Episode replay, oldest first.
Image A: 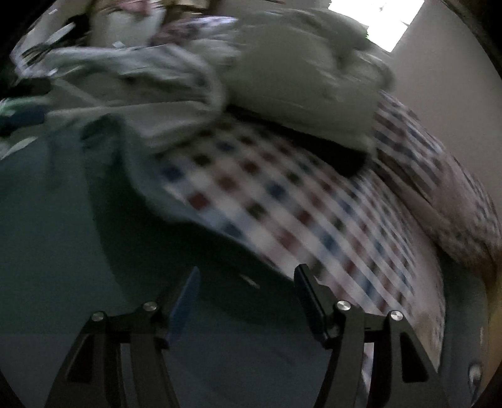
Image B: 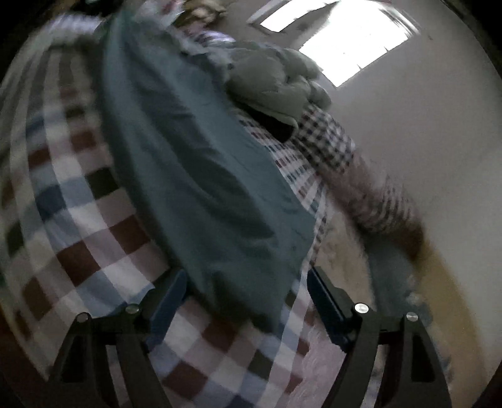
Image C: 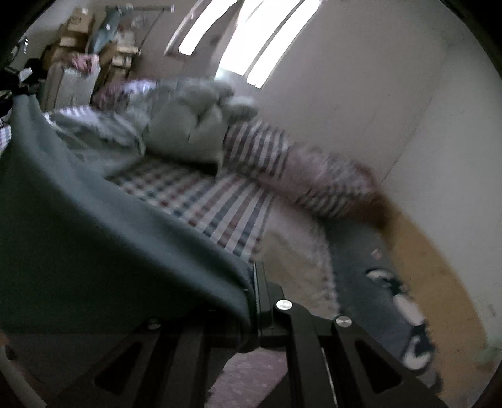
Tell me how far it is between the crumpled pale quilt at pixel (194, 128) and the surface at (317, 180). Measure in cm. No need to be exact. 61cm.
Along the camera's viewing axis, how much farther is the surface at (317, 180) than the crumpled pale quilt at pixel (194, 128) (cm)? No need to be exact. 27cm.
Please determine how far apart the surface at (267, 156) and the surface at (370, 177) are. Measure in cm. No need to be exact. 73cm.
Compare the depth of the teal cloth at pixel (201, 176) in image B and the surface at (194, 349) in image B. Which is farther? The teal cloth at pixel (201, 176) in image B.
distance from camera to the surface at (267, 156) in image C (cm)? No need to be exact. 87cm.
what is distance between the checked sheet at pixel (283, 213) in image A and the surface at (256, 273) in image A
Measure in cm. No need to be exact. 9cm.
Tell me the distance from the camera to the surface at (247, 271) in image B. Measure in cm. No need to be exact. 15cm.
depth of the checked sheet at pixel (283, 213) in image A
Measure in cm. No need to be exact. 23cm.
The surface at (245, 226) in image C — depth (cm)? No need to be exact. 64cm.
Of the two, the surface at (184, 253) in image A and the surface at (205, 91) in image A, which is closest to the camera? The surface at (184, 253) in image A.
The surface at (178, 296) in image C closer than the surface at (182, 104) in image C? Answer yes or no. Yes.
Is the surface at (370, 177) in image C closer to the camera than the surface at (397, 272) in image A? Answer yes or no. No.
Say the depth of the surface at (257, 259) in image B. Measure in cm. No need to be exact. 17cm.
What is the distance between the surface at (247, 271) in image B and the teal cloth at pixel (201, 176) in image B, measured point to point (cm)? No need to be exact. 10cm.
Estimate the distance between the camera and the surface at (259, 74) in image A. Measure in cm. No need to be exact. 22cm.
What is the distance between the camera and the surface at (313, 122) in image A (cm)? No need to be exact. 26cm.
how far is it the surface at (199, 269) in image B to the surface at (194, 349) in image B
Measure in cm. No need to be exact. 6cm.
